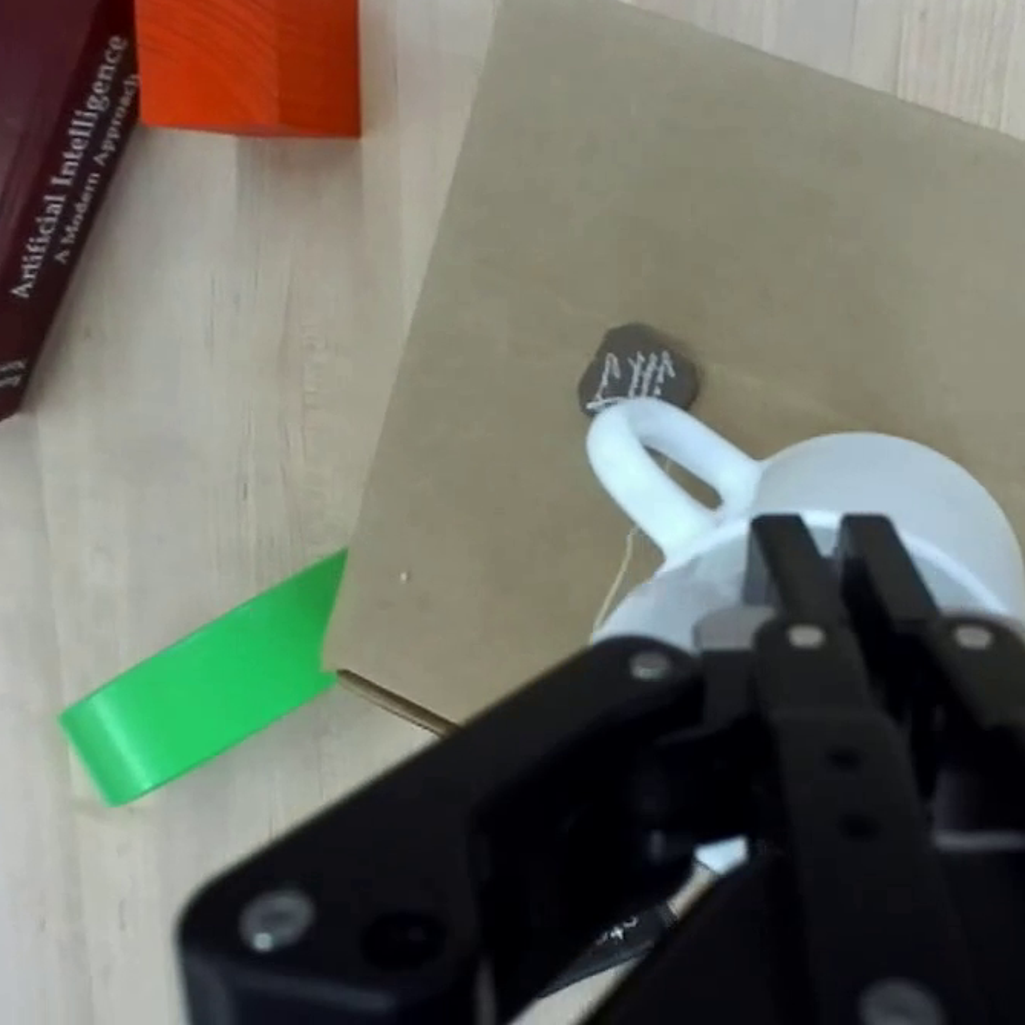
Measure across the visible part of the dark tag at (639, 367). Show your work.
Actual size ~ 3.1 cm
Edges: (582, 372), (697, 363)
Size in pixels = sqrt((697 - 582)**2 + (372 - 363)**2) = 115 px
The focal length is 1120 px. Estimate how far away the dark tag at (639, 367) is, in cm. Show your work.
Distance from the camera = focal length * actual size / size in pixels = 1120 * 3.1 / 115 = 30.2 cm
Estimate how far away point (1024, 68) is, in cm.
33.1
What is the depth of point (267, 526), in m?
0.442
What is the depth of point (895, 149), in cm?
26.5
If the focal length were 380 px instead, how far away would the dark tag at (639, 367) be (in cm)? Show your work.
Distance from the camera = focal length * actual size / size in pixels = 380 * 3.1 / 115 = 10.2 cm
